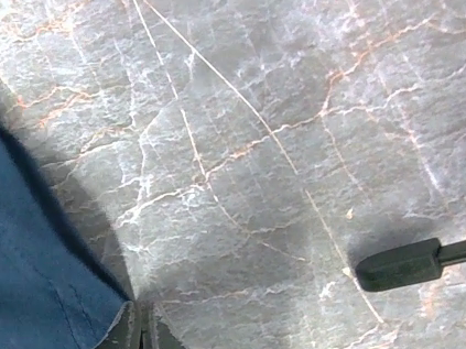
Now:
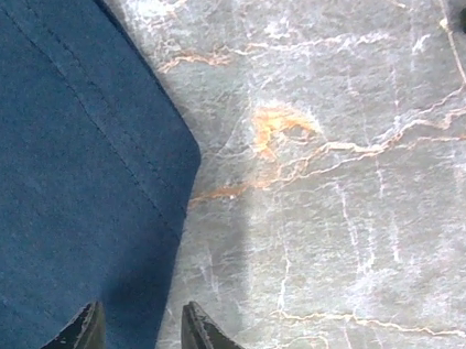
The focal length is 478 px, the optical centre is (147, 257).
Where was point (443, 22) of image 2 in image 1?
[345, 270]
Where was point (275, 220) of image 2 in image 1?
out of view
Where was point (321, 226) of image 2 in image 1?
out of view
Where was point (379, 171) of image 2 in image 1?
out of view
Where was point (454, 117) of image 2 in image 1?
out of view
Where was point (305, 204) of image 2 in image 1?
out of view
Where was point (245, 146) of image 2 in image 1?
out of view
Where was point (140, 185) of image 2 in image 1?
out of view
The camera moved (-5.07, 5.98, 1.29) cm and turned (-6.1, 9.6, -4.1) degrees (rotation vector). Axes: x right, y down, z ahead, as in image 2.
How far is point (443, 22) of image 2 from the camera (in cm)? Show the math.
Same point in image 1: (345, 270)
Lens distortion: small
Without the rotation = (345, 270) rotated by (6.1, -9.6, 4.1) degrees = (257, 230)
Shift in y = 230 - 22 = 208 px
Pixels from centre = 230 - 257 = -27 px
Depth = (focal length * move down - pixels from centre * move ahead) / shift = (478 * 5.98 - (-27) * 1.29) / 208 = (2858.44 - (-34.83)) / 208 = 2893.27 / 208 = 13.9 cm
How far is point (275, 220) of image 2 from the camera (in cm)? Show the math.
Same point in image 1: out of view, so can't triangulate
Depth: about 15.3 cm
